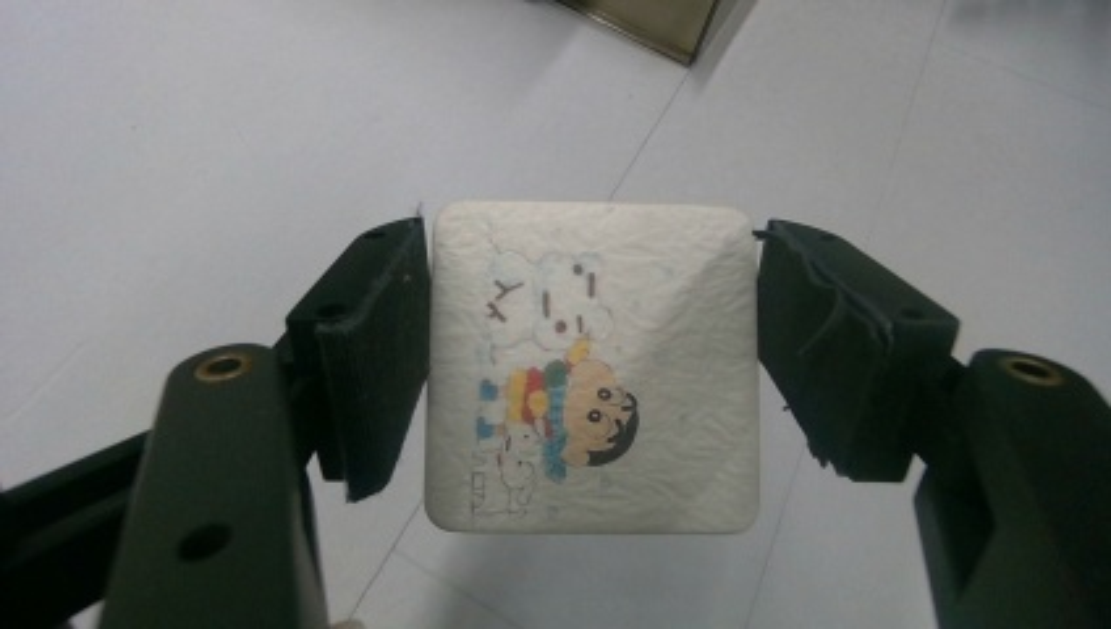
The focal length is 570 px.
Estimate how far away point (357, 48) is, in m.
0.24
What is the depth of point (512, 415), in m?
0.09
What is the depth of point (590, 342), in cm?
8.9
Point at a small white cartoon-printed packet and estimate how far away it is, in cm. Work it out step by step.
Position in the image: (590, 438)
Edge pixels: (592, 205), (592, 530)
Size in the image = 530 − 205 = 325 px
True size ≈ 5.1 cm
Depth = focal length × true size ÷ size in the image = 570 × 5.1 ÷ 325 = 8.9 cm
